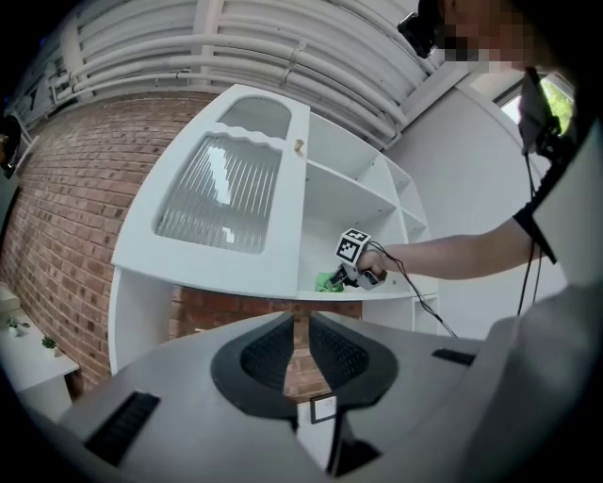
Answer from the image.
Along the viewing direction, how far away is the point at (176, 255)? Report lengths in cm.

16.3 cm

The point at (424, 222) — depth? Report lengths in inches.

23.3 in

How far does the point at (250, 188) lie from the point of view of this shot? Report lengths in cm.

24.4 cm

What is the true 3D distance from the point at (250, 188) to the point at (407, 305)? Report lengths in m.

0.554 m

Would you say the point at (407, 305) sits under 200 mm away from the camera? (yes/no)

No

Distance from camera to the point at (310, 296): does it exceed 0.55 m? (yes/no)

No

